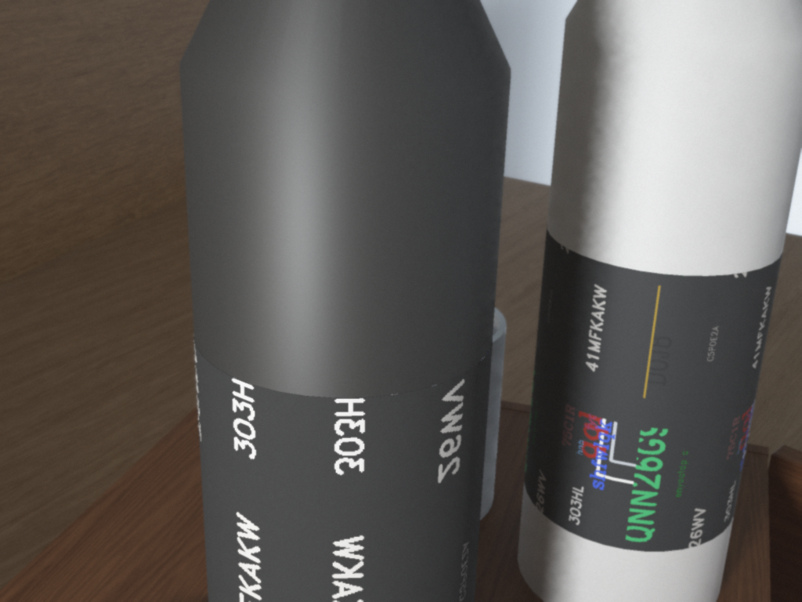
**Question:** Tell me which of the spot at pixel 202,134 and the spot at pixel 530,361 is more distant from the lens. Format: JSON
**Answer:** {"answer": "spot at pixel 530,361"}

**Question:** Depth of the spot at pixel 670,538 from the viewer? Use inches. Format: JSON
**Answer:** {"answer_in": 15.5}

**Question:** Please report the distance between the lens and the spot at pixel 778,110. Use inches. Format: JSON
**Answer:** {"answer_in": 13.2}

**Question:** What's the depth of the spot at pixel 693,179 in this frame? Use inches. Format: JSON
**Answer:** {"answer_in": 13.3}

